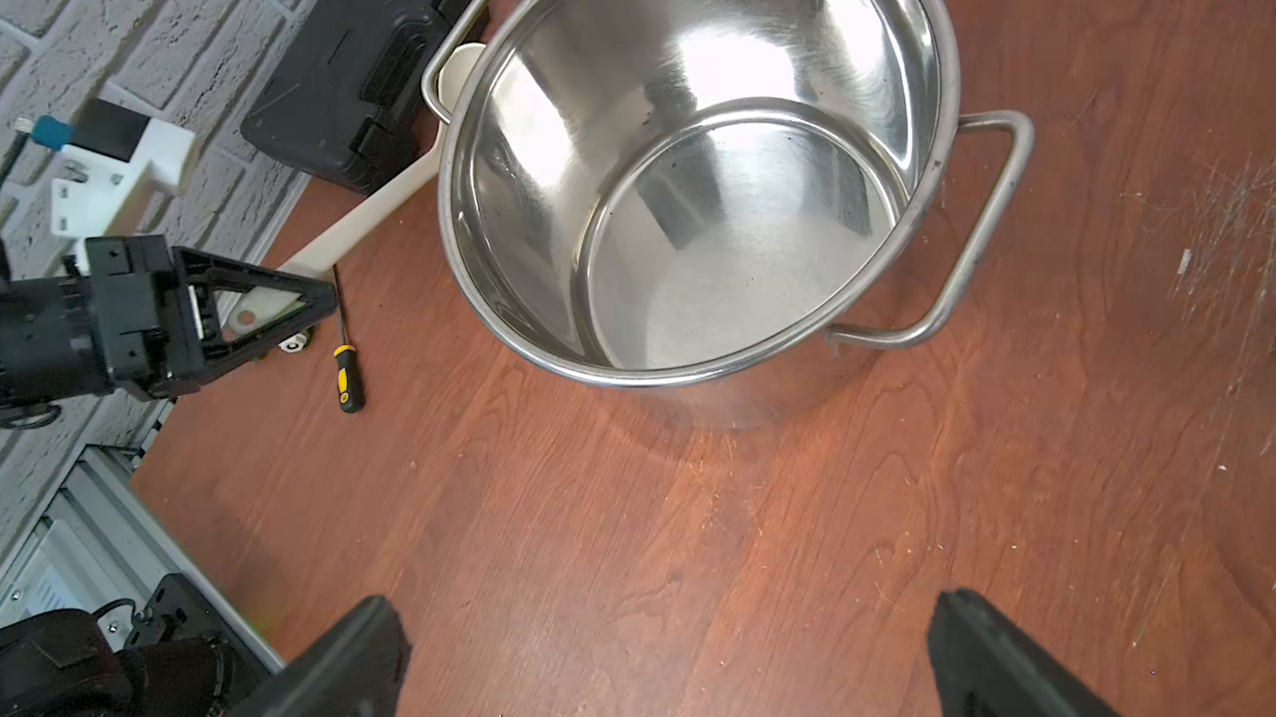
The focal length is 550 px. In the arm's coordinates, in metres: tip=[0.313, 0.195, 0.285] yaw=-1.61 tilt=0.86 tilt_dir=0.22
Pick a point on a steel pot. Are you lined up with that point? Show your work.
Steel pot: pixel (707, 120)
Where the gripper would land if lowered vertically: (801, 566)
Error right in the image: about -0.048 m
Error up in the image: about 0.300 m
Image right, in the arm's axes = (cos(yaw), sin(yaw)) = (cos(-1.61), sin(-1.61)) = (-0.039, -0.999)
Image up, in the arm's axes = (-sin(yaw), cos(yaw)) = (0.999, -0.039)
Move = error right * image right + error up * image up = -0.048 * (-0.039, -0.999) + 0.300 * (0.999, -0.039) = (0.302, 0.036) m
Goal = tip + move = (0.313, 0.195) + (0.302, 0.036) = (0.615, 0.231) m
Distance to move = sqrt(0.302^2 + 0.036^2) = 0.304 m
Lined up (within 0.02 m)? 0.304 >= 0.02, so no
